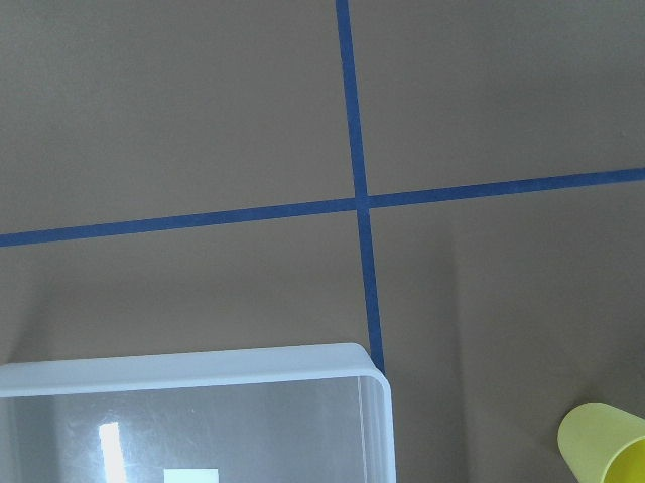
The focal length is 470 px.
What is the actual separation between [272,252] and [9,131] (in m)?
0.237

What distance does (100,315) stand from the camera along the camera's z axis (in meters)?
0.383

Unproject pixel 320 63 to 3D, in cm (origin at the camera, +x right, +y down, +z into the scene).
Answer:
(-0.2, -14.2, 36.9)

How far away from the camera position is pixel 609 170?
0.363 metres

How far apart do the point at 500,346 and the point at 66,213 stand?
365 millimetres

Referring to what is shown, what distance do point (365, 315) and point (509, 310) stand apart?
113 millimetres

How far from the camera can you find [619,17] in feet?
1.176

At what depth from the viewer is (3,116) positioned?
38.0 cm

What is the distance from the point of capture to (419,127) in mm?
367

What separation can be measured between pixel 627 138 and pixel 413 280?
0.198m

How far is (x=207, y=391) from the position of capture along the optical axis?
0.381 metres

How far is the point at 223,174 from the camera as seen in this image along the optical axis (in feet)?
1.230

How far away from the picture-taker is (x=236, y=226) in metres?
0.376

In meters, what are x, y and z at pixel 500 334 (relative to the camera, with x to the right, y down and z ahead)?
(0.140, 0.071, 0.371)

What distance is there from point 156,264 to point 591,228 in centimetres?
34.5

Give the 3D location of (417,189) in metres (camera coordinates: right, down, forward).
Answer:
(0.075, -0.043, 0.369)

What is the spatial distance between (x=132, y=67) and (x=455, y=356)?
0.346 meters

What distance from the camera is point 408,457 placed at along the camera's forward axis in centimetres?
37.7
